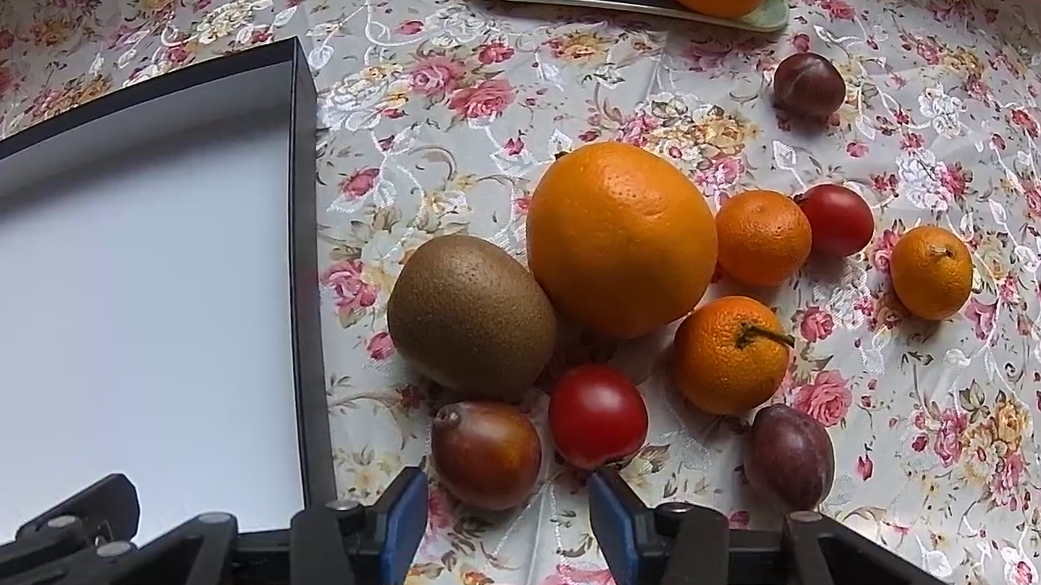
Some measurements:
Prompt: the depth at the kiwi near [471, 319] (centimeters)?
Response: 18.1

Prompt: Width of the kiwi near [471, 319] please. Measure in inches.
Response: 2.2

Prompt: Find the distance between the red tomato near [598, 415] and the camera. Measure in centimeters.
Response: 19.0

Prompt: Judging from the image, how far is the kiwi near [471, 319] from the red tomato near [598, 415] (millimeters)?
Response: 52

